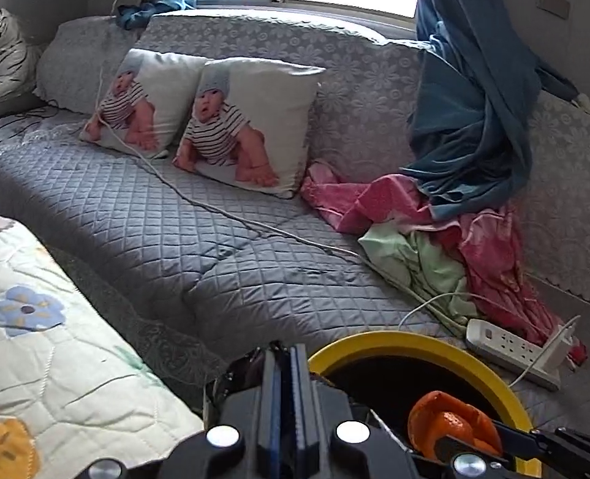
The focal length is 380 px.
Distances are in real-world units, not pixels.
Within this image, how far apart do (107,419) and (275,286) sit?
0.40 metres

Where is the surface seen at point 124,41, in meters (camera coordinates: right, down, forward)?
(-0.728, -0.884, 1.364)

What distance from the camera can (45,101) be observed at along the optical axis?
1.61m

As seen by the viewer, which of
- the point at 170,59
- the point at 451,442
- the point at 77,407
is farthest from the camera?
the point at 170,59

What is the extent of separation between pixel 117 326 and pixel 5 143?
3.233ft

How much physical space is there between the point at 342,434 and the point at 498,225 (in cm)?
71.3

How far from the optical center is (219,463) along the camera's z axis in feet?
0.22

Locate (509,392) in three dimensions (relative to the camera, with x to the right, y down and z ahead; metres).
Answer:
(0.240, 0.164, 0.343)

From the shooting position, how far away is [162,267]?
0.62 meters

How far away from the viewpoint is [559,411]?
0.44m

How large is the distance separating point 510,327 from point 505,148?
0.44m

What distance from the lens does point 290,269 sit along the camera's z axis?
2.120 feet

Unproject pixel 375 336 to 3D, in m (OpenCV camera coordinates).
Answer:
(0.088, 0.104, 0.394)

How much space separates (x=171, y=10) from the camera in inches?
53.61

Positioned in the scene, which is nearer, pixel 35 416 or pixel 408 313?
pixel 35 416

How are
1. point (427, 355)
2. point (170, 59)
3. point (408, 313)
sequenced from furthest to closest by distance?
point (170, 59) → point (408, 313) → point (427, 355)

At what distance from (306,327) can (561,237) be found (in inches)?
29.66

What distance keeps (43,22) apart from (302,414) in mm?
2567

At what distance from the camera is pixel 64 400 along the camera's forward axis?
226 millimetres

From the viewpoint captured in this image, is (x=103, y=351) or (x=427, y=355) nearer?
(x=103, y=351)

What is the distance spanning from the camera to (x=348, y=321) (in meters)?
0.56

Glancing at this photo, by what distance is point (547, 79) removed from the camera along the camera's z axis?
2.807 ft

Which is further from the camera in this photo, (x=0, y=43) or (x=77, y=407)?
(x=0, y=43)
